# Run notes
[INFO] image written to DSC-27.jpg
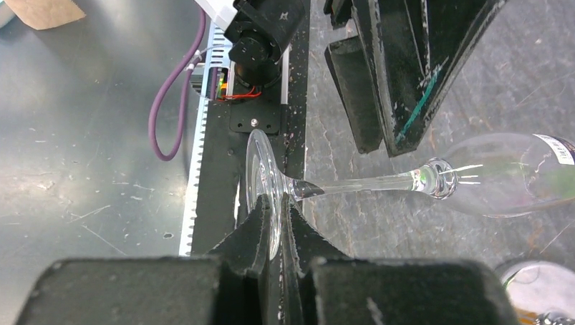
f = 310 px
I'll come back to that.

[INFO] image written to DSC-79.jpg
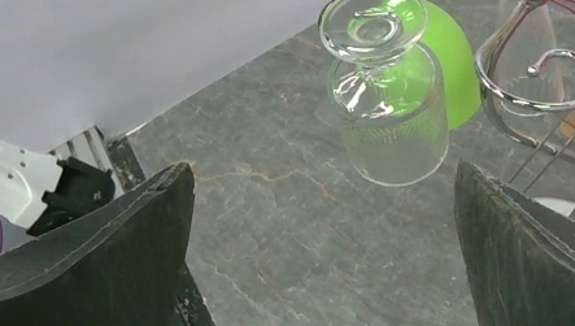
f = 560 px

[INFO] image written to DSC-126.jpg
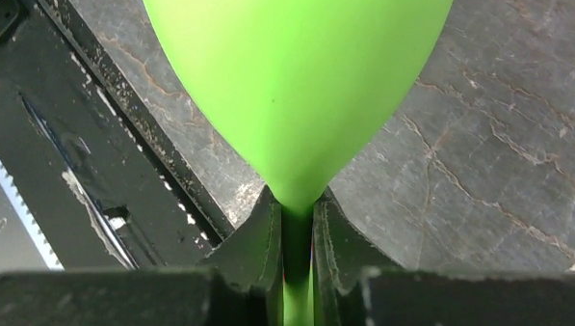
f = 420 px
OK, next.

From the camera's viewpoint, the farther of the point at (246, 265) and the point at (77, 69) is the point at (77, 69).
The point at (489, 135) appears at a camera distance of 255 millimetres.
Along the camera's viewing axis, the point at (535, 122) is 247 millimetres out.
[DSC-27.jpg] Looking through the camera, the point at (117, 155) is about 414 millimetres away.
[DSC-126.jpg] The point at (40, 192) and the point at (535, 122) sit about 384 millimetres from each other.
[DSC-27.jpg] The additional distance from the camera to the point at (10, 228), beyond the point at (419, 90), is 232 millimetres.
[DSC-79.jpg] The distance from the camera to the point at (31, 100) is 865 millimetres.
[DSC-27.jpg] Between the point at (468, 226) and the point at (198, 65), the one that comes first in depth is the point at (468, 226).
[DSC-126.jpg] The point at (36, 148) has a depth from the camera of 371 millimetres.
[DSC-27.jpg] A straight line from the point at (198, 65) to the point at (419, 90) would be 398 millimetres long.
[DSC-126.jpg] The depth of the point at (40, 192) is 363 millimetres.
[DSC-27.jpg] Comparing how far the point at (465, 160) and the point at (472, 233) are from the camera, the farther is the point at (472, 233).
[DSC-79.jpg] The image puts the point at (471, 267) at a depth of 132 millimetres.
